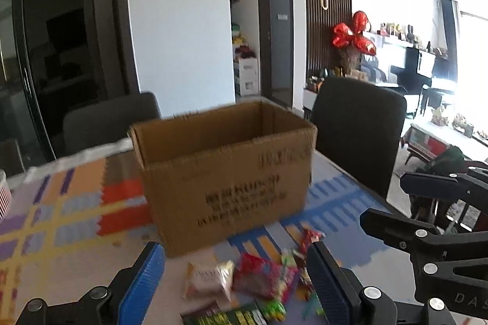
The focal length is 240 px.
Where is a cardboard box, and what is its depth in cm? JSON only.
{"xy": [221, 173], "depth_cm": 27.9}
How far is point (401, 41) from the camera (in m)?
2.38
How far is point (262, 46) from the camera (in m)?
3.25
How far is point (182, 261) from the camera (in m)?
0.32
